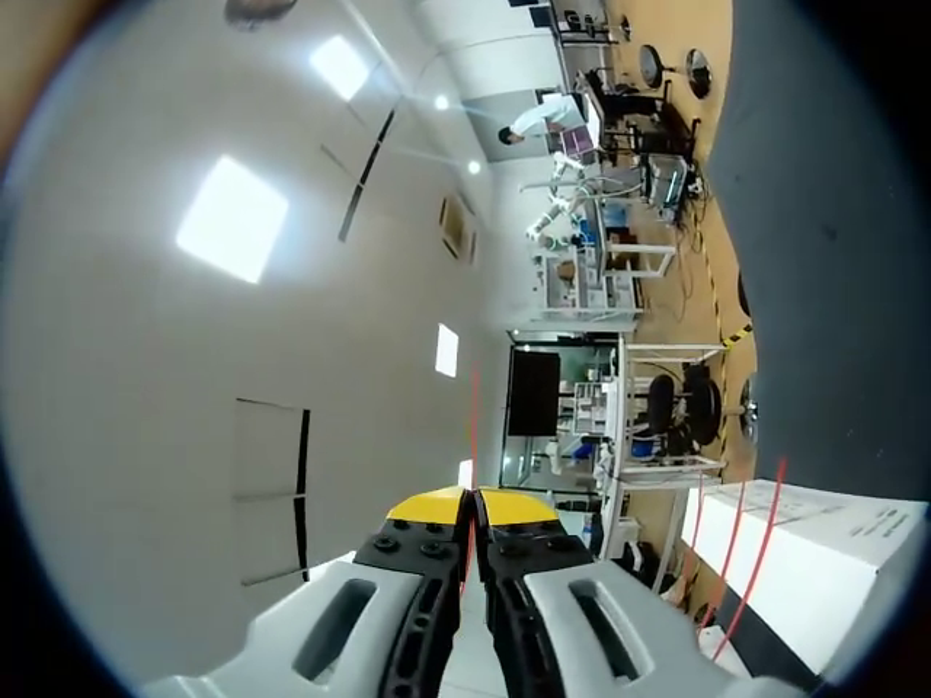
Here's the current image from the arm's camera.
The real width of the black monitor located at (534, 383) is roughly 36.3 centimeters.
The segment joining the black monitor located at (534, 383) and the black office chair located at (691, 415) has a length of 112.9 centimeters.
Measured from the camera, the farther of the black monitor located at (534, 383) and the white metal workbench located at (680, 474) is the black monitor.
